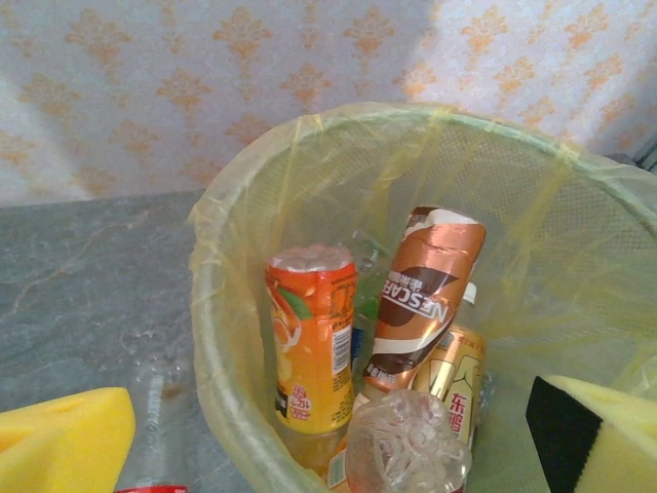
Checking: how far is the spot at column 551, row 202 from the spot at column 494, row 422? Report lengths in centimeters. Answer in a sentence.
As the crow flies, the spot at column 551, row 202 to the spot at column 494, row 422 is 20.8 cm.
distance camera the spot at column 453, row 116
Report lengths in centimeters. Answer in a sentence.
Looking through the camera, the spot at column 453, row 116 is about 27.4 cm away.
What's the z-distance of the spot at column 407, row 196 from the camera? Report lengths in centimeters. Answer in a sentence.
In this image, the depth of the spot at column 407, row 196 is roughly 32.5 cm.
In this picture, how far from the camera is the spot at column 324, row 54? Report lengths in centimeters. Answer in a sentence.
The camera is separated from the spot at column 324, row 54 by 46.4 cm.
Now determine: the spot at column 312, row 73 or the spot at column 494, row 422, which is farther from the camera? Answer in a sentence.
Comparing how far the spot at column 312, row 73 and the spot at column 494, row 422 are from the camera, the farther is the spot at column 312, row 73.
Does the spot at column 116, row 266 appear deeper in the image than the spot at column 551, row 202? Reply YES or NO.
YES.
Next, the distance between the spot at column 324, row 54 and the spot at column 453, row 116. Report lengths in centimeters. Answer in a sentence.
The spot at column 324, row 54 and the spot at column 453, row 116 sit about 24.8 cm from each other.
